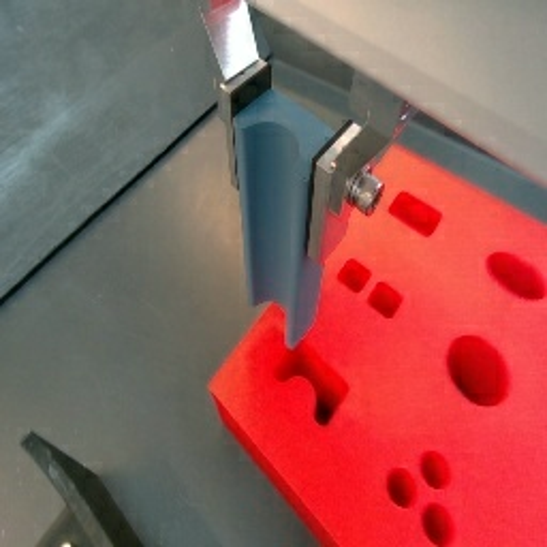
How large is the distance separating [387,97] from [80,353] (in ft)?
0.914

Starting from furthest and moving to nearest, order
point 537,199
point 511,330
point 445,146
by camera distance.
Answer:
point 445,146 → point 537,199 → point 511,330

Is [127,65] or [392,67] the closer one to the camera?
[392,67]

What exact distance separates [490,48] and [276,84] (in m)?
0.408

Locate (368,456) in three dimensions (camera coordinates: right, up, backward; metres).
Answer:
(0.055, -0.075, -0.180)

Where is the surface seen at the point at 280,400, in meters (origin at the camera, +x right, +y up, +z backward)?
(0.008, -0.057, -0.197)

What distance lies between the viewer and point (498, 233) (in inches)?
9.55

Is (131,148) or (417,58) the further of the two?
(131,148)

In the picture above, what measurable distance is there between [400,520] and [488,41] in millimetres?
164

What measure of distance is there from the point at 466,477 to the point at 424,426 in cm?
2.6

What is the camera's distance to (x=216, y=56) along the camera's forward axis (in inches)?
4.74

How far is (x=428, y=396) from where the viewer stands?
192 millimetres

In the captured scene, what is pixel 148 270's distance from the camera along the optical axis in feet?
1.024

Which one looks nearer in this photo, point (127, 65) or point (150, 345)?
point (150, 345)

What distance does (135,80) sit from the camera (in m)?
0.376

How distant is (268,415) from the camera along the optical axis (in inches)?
7.63

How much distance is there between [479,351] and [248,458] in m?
0.161

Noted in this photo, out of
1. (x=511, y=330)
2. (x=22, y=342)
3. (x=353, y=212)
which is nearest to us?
(x=511, y=330)

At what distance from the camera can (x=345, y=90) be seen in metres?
0.421

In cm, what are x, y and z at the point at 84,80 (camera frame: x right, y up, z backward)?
(-19.4, 15.4, -35.0)

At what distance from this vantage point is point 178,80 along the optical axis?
0.400 m

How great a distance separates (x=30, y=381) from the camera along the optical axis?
0.268 m

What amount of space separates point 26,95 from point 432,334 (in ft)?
1.294
